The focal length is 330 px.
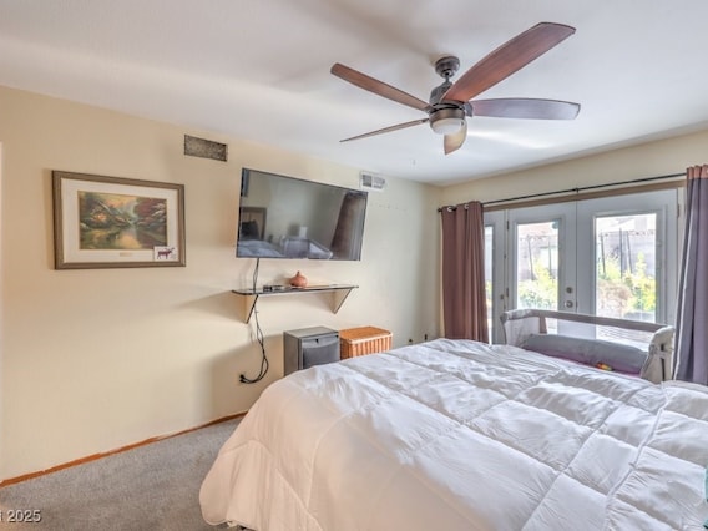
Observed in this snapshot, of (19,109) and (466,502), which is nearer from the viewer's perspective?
(466,502)

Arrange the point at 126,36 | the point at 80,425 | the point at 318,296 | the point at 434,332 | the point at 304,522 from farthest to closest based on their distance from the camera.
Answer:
the point at 434,332
the point at 318,296
the point at 80,425
the point at 126,36
the point at 304,522

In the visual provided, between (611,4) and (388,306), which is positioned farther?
(388,306)

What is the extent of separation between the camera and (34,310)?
7.09 ft

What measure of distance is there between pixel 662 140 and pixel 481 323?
226cm

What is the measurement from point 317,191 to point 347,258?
75cm

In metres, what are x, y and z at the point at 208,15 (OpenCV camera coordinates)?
(-0.60, -1.05, 1.43)

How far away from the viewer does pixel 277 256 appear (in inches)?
114

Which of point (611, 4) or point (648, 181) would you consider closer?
point (611, 4)

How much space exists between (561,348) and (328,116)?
2764 mm

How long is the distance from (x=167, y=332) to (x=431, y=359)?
6.47ft

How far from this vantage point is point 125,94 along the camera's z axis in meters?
2.14

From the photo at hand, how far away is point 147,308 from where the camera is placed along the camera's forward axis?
252 cm

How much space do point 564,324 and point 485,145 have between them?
1.87 metres

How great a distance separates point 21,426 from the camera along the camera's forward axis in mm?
2138

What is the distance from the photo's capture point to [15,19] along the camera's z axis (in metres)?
1.49

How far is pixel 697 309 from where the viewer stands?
224 cm

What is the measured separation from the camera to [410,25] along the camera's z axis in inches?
56.4

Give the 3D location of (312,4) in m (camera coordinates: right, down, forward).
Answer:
(-0.16, -1.05, 1.34)

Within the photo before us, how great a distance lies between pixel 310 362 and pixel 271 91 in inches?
82.5

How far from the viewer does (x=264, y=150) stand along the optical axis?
3.01 m

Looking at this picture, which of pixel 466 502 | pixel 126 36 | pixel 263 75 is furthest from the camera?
pixel 263 75

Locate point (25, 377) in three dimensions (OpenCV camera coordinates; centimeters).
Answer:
(-201, 69, 215)
